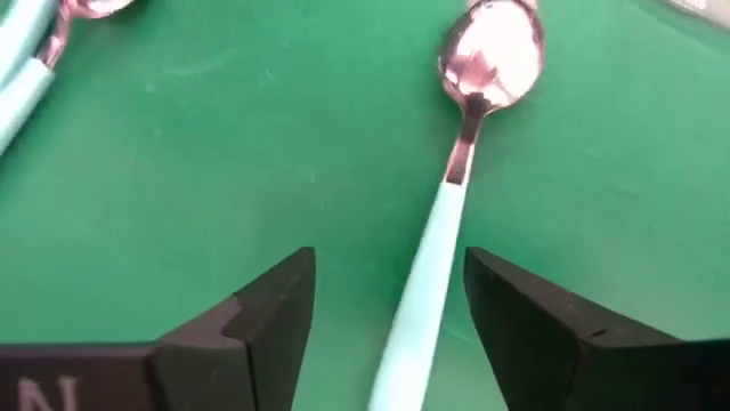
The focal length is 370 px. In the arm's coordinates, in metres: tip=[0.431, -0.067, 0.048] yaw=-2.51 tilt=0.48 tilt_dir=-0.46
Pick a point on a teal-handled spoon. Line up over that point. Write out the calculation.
Teal-handled spoon: at (457, 217)
Going straight down, the gripper lands at: (411, 255)
Offset right in the picture ≈ 0.017 m
Offset up in the picture ≈ 0.015 m
Picture right, in the arm's axes = (cos(yaw), sin(yaw)) = (cos(-2.51), sin(-2.51)) = (-0.807, -0.590)
Picture up, in the arm's axes = (-sin(yaw), cos(yaw)) = (0.590, -0.807)
Move = offset right × picture right + offset up × picture up = 0.017 × (-0.807, -0.590) + 0.015 × (0.590, -0.807) = (-0.005, -0.022) m
New position = tip + move = (0.431, -0.067) + (-0.005, -0.022) = (0.426, -0.089) m
Length of the move = √((-0.005)² + (-0.022)²) = 0.023 m
Already lined up (within 0.02 m)? 0.023 ≥ 0.02, so no
